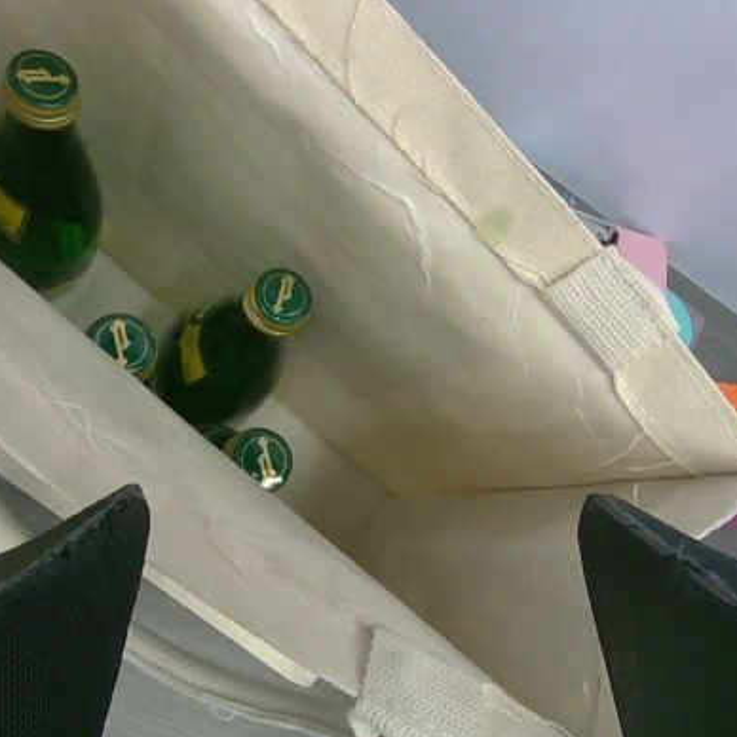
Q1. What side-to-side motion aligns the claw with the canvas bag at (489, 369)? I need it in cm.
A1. Right by 4.6 centimetres.

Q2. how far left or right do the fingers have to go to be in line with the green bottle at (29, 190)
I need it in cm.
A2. Left by 15.9 centimetres.

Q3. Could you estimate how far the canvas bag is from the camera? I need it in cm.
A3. 30.7 centimetres.

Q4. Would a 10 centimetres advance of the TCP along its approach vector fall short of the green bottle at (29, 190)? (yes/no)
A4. Yes.

